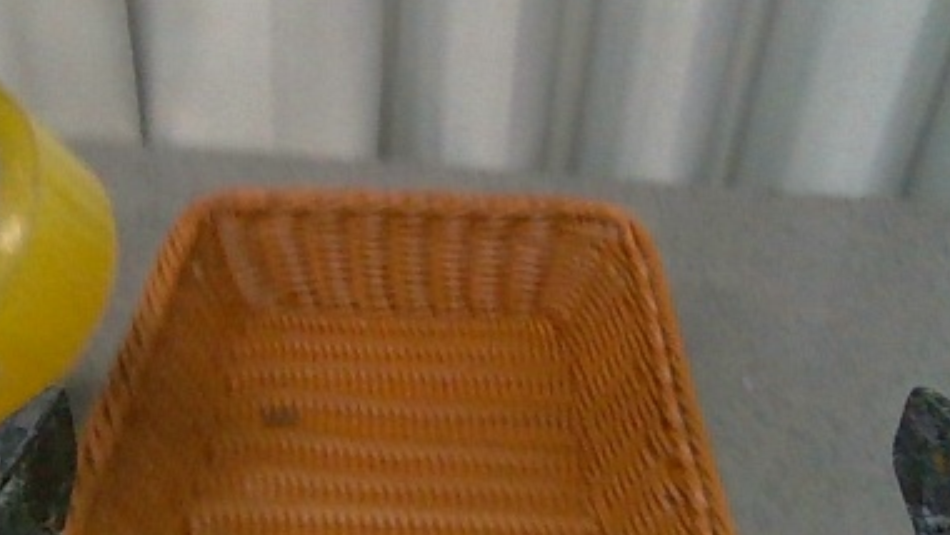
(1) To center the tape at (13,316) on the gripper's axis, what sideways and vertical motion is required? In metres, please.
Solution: left 0.111 metres, then down 0.098 metres
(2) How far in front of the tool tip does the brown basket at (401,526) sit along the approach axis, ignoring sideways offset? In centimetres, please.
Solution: 21.2 centimetres
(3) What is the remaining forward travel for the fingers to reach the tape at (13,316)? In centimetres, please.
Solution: 14.4 centimetres
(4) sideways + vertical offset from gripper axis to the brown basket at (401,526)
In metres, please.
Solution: left 0.002 metres, then down 0.258 metres
